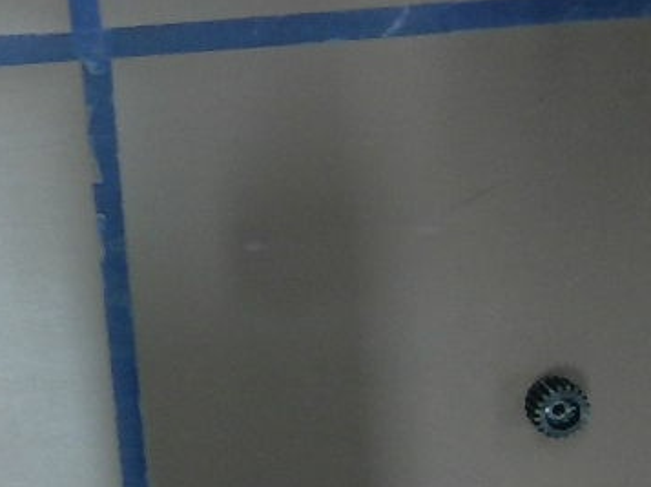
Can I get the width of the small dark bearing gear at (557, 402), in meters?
about 0.024 m
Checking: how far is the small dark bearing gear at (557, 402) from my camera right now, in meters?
about 0.317 m
